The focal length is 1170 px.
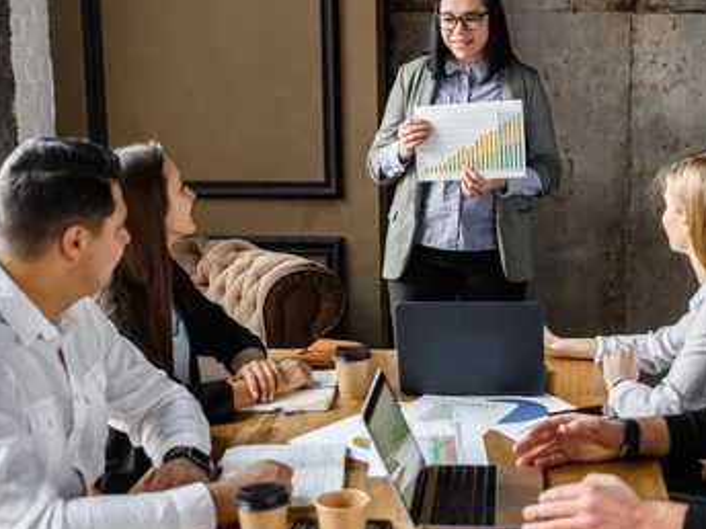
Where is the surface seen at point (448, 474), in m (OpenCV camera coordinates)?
(0.16, 0.35, 1.96)

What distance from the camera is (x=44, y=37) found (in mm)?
4472

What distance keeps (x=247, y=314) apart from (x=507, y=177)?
1.03m

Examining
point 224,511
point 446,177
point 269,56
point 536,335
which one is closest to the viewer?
point 224,511

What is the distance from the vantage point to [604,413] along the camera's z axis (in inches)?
88.1

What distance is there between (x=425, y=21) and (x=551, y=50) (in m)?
0.52

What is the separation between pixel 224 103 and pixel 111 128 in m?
0.46

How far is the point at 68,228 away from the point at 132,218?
25.5 inches

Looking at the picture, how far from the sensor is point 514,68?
375cm

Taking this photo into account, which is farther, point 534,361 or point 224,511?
point 534,361

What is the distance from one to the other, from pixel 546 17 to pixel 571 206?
78 cm

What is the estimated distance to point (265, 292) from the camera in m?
3.95

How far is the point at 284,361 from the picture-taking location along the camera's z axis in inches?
100

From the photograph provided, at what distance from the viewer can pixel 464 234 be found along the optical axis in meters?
3.74

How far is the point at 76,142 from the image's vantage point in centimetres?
194

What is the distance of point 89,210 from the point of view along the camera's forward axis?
1.88 m

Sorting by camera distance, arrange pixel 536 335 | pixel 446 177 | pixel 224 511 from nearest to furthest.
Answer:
pixel 224 511 < pixel 536 335 < pixel 446 177

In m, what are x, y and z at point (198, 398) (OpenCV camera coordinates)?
(-0.31, 0.27, 2.35)

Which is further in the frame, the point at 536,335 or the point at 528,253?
the point at 528,253

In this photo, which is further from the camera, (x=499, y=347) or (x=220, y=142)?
(x=220, y=142)

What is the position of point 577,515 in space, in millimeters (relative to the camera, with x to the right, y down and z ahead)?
(331, 370, 1718)

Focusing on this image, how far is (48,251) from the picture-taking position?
6.16 feet

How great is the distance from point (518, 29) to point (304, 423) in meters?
2.80
